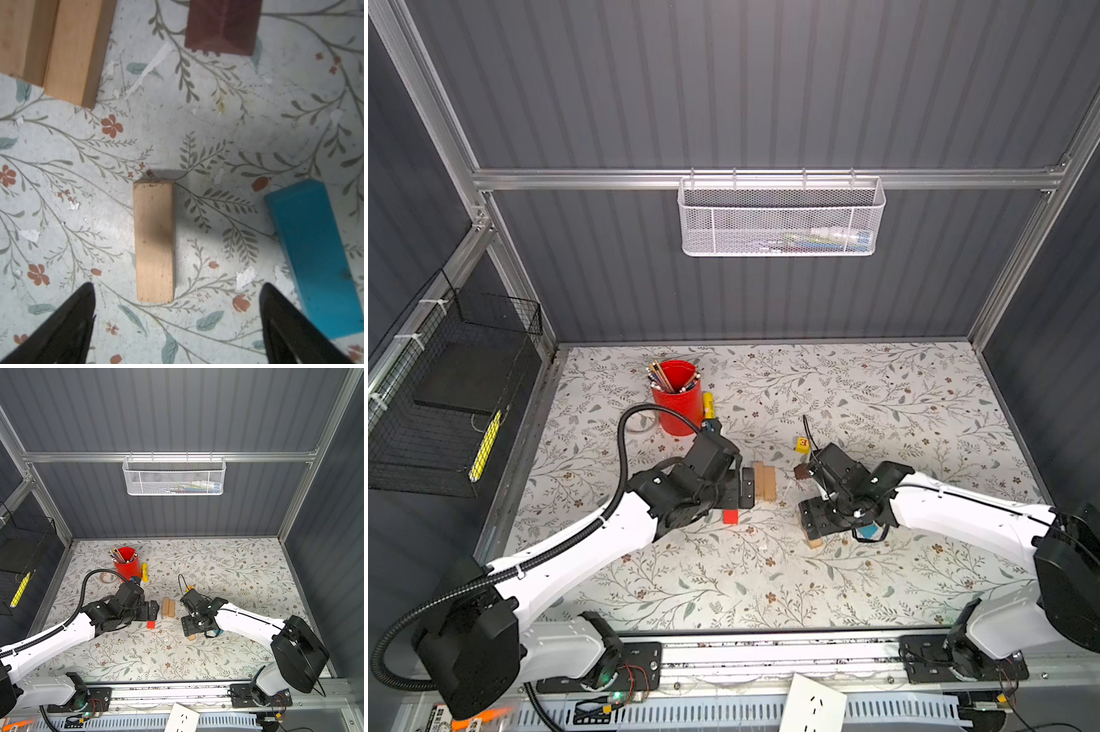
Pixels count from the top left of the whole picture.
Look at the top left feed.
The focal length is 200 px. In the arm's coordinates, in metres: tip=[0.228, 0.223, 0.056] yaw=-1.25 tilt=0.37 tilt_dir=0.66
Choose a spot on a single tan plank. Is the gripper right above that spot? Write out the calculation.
Single tan plank: pixel (154, 239)
Where the gripper would land: (185, 246)
Offset right in the image ≈ -0.018 m
Offset up in the image ≈ 0.010 m
Image right, in the arm's axes = (cos(yaw), sin(yaw)) = (cos(-1.25), sin(-1.25)) = (0.315, -0.949)
Image up, in the arm's axes = (-sin(yaw), cos(yaw)) = (0.949, 0.315)
Move = offset right × image right + offset up × image up = -0.018 × (0.315, -0.949) + 0.010 × (0.949, 0.315) = (0.004, 0.020) m
Target = tip + move = (0.228, 0.223) + (0.004, 0.020) = (0.232, 0.243) m
Length of the move = √(0.004² + 0.020²) = 0.02040 m
Lined up (within 0.02 m)? 0.02040 ≥ 0.02, so no
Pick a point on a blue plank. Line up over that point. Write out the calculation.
Blue plank: pixel (313, 255)
Where the gripper would land: (185, 246)
Offset right in the image ≈ 0.076 m
Offset up in the image ≈ 0.005 m, after correcting for the viewing angle (in raw pixels, the point is below the landing spot)
Image right, in the arm's axes = (cos(yaw), sin(yaw)) = (cos(-1.25), sin(-1.25)) = (0.315, -0.949)
Image up, in the arm's axes = (-sin(yaw), cos(yaw)) = (0.949, 0.315)
Move = offset right × image right + offset up × image up = 0.076 × (0.315, -0.949) + 0.005 × (0.949, 0.315) = (0.029, -0.071) m
Target = tip + move = (0.228, 0.223) + (0.029, -0.071) = (0.257, 0.152) m
Length of the move = √(0.029² + (-0.071)²) = 0.077 m
Lined up before moving (within 0.02 m)? 0.077 ≥ 0.02, so no
